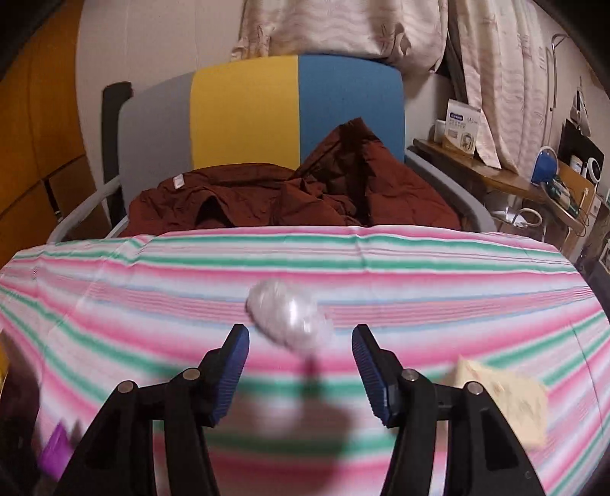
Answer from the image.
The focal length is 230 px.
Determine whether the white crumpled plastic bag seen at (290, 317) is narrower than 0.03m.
no
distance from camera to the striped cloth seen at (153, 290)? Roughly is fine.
21cm
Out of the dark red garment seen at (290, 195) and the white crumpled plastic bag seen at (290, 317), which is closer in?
the white crumpled plastic bag
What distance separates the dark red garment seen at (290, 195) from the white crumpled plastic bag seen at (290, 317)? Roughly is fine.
30cm
